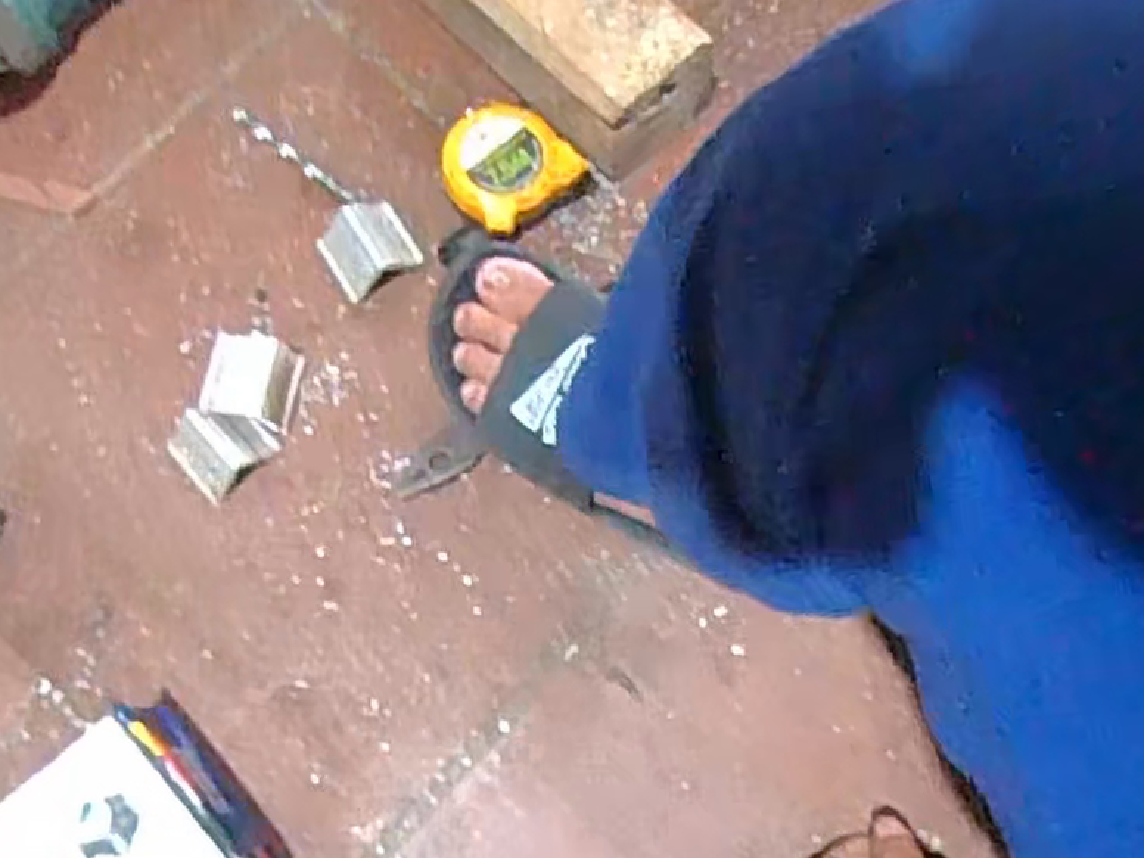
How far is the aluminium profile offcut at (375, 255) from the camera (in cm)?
67.6
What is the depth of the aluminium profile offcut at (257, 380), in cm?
65.3
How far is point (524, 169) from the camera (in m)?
0.656
